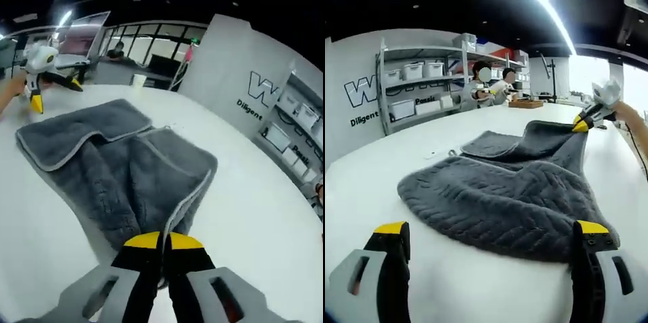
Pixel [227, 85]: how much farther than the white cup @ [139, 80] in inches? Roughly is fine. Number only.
56

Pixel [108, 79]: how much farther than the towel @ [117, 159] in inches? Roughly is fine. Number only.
77

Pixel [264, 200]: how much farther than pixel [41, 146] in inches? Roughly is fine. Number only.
6

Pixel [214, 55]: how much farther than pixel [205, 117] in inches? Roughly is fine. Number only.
48

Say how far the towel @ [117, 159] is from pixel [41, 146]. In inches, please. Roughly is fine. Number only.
6

